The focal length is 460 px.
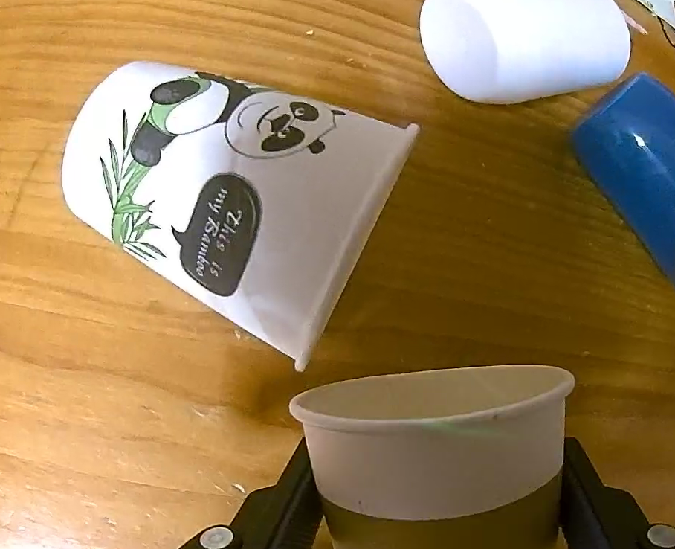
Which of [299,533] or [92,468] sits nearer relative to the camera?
[299,533]

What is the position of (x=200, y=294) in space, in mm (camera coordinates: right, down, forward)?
(-34, 4, 109)

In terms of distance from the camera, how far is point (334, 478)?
85mm

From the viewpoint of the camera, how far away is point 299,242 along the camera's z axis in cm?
9.1

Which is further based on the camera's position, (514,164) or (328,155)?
(514,164)

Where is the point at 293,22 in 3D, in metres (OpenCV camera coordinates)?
(-0.025, -0.113, 0.184)

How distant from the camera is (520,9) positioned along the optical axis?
150mm

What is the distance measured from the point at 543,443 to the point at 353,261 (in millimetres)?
53

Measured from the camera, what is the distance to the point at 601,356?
0.581 ft

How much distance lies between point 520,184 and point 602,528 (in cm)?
15.6

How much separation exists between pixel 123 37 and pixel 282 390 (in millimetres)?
162

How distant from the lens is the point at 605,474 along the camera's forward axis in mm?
163

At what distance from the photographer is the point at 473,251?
17.4cm

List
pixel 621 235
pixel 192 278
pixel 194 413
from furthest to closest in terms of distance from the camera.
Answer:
pixel 621 235
pixel 194 413
pixel 192 278

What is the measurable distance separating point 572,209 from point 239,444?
17.5cm

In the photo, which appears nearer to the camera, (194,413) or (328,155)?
(328,155)

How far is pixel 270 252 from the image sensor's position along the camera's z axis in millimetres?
93

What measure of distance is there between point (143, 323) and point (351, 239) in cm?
8.7

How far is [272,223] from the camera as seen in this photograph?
0.303 feet

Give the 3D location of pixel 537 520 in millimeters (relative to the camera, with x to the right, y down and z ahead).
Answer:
(39, 50, 76)

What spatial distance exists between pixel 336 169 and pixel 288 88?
100mm

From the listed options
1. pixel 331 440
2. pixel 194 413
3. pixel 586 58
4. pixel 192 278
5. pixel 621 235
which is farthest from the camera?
pixel 621 235

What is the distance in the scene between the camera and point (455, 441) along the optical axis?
0.072m
